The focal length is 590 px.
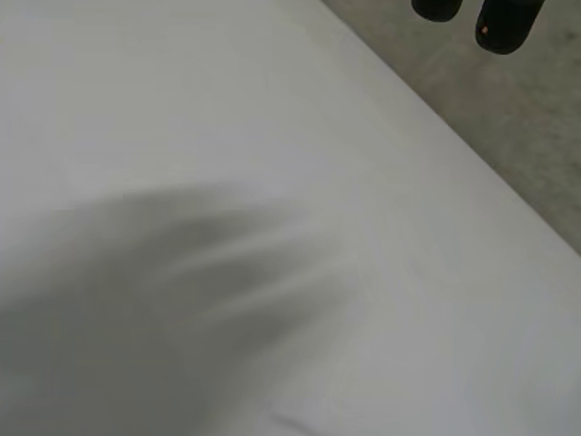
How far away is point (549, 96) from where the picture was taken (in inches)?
24.56

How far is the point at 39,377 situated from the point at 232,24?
35.8 cm

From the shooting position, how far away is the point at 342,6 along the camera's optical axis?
2.413ft

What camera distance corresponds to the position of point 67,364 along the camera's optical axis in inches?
6.76

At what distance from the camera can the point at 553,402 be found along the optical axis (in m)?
0.343

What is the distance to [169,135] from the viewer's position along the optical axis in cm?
28.8

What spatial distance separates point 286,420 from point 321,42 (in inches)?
17.65

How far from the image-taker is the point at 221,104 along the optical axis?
1.133ft

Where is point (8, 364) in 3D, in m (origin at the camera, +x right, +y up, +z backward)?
(-0.079, -0.041, -0.160)

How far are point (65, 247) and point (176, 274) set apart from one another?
0.146 ft

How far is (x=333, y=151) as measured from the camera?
1.315 feet

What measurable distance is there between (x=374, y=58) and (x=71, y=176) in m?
0.525

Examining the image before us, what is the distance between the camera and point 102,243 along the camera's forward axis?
8.37 inches

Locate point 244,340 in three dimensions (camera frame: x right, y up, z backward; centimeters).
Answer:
(-1.8, -4.6, -22.5)

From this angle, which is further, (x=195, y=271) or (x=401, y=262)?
(x=401, y=262)

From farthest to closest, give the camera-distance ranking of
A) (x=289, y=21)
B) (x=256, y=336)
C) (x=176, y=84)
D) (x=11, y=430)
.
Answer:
1. (x=289, y=21)
2. (x=176, y=84)
3. (x=256, y=336)
4. (x=11, y=430)

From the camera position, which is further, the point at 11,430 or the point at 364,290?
the point at 364,290

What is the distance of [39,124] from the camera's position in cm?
23.3

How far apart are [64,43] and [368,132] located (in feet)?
0.857

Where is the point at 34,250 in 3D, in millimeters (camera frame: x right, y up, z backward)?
(-85, -11, -191)

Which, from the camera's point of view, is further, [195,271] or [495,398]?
[495,398]

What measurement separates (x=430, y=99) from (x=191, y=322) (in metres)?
0.549

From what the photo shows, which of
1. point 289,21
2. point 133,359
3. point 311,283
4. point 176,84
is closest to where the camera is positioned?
point 133,359
